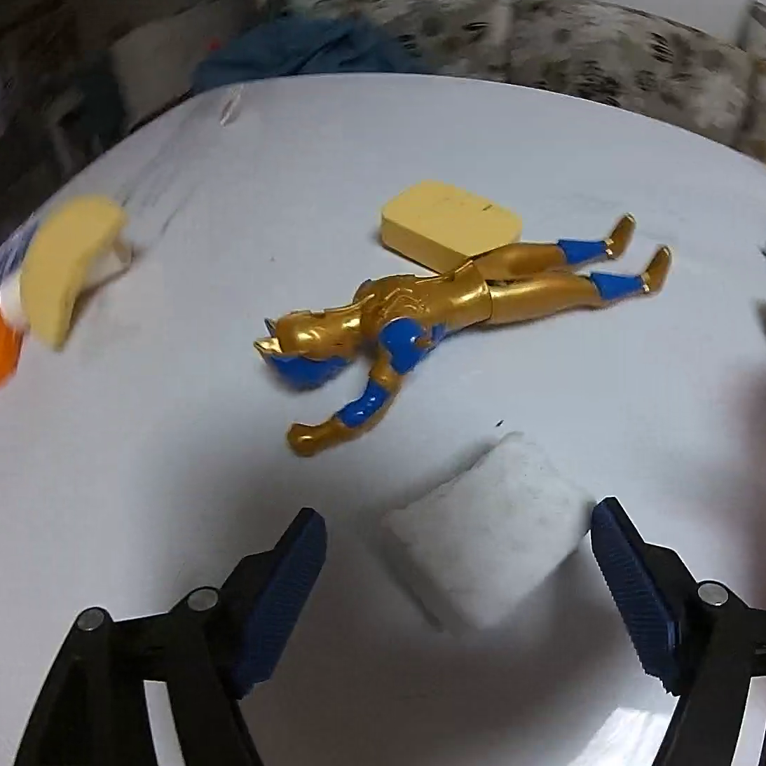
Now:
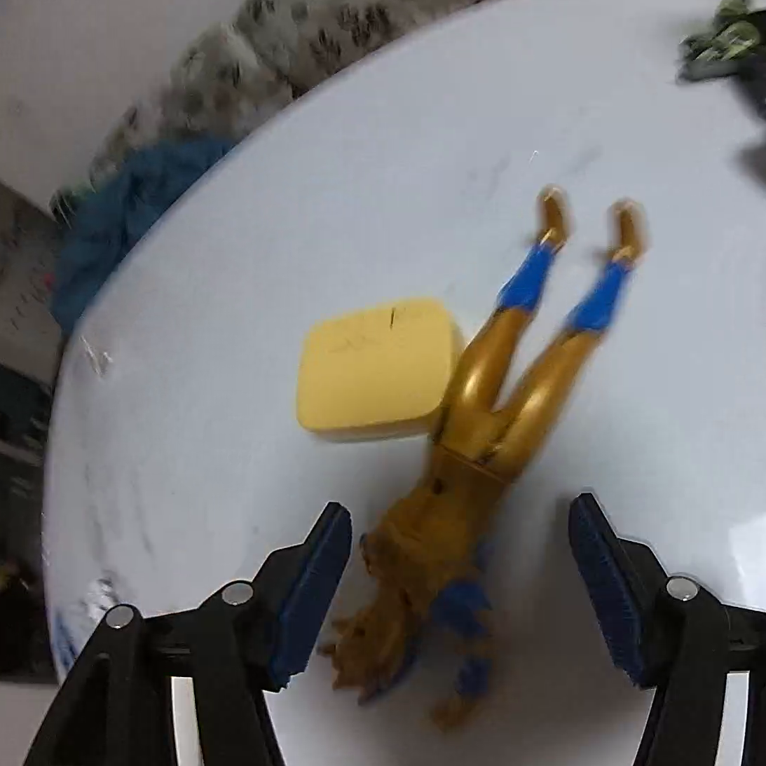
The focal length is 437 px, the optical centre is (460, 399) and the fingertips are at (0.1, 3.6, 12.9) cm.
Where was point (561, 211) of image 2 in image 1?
[624, 236]
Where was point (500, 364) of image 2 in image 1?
[534, 264]
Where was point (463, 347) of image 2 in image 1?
[519, 241]
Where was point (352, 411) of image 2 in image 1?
[422, 226]
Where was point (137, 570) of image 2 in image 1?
[139, 236]
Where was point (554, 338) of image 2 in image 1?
[575, 274]
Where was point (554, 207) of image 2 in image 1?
[623, 229]
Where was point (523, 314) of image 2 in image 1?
[564, 259]
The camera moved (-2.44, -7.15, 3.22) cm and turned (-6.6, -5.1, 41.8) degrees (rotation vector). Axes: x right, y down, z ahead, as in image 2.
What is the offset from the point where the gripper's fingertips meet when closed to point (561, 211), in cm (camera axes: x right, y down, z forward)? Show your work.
Match in image 1: (624, 236)
Lens distortion: too large to triangulate
Estimated depth: about 15.8 cm
Right of the camera: about 4.0 cm
Down from the camera: about -7.4 cm
Offset = (right, down, depth) - fingertips = (4.0, -7.4, 15.8) - (0.1, 3.6, 12.9) = (3.9, -11.0, 2.9) cm
Would the fingertips close on that exact spot? no
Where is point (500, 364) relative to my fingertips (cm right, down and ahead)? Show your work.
Match in image 1: (534, 264)
Lens distortion: small
With the camera's turn undone = (534, 264) rotated by (6.6, 5.1, -41.8) degrees = (441, 179)
Parallax in y = 179 - 364 = -185 px
Pixels from centre = 179 - 399 = -220 px
Depth = (focal length * move down - pixels from centre * move ahead) / parallax = (437 * (-7.15) - (-220) * 3.22) / (-185) = (-3124.55 - (-708.4)) / (-185) = -2416.15 / (-185) = 13.1 cm
Right of the camera = (x - centre x) * depth / focal length = (500 - 460) * 13.1 / 437 = 1.2 cm
Down from the camera = (y - centre y) * depth / focal length = (364 - 399) * 13.1 / 437 = -1.0 cm
Offset = (right, down, depth) - fingertips = (1.2, -1.0, 13.1) - (0.1, 3.6, 12.9) = (1.1, -4.6, 0.2) cm
Would the fingertips close on that exact spot? no
